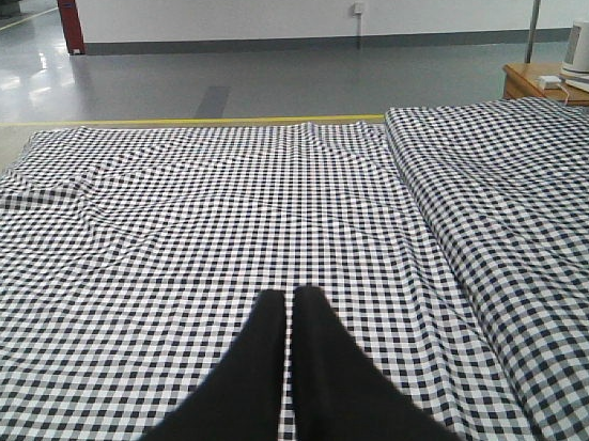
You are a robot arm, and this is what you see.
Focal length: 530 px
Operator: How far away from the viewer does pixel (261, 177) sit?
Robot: 121.4 centimetres.
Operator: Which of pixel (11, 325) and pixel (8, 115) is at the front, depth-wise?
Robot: Pixel (11, 325).
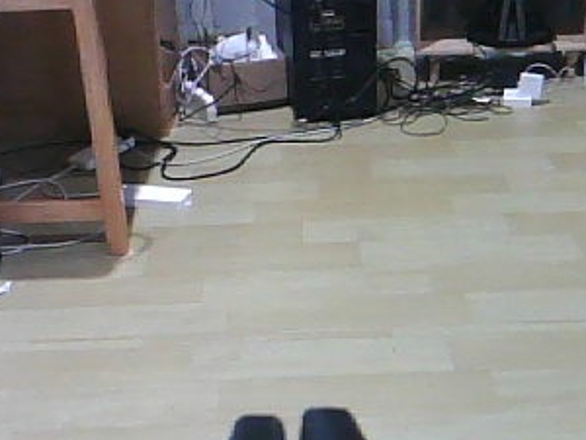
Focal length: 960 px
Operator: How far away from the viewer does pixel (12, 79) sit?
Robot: 280.1 centimetres.
